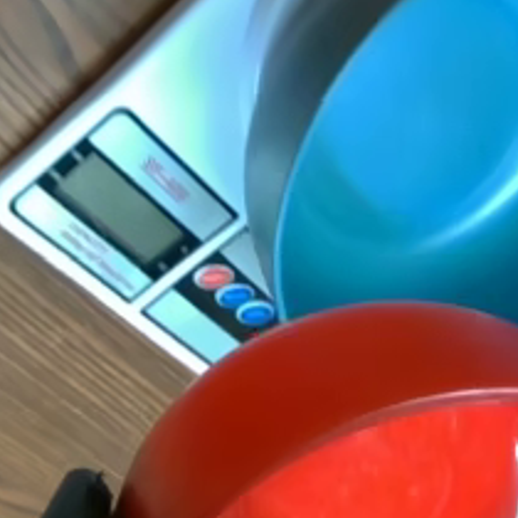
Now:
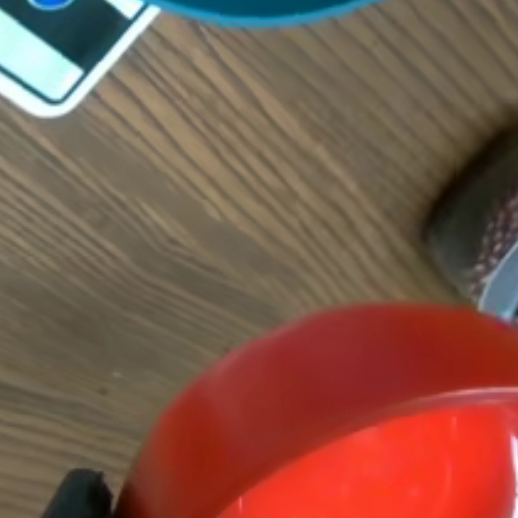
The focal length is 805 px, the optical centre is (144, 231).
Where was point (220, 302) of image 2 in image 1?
hidden
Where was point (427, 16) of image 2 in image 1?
out of view
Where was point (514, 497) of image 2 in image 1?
moved
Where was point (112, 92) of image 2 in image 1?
hidden
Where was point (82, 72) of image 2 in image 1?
hidden
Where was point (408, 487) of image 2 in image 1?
on the gripper
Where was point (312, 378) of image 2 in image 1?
on the gripper
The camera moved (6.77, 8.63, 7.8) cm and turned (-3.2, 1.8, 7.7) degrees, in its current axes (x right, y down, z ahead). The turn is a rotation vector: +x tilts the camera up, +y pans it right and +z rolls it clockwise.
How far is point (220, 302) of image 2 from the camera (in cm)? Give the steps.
Same point in image 1: hidden, so can't triangulate
Depth ≈ 37.9 cm
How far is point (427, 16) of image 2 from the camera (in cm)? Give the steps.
Same point in image 1: out of view, so can't triangulate
Depth ≈ 34.2 cm
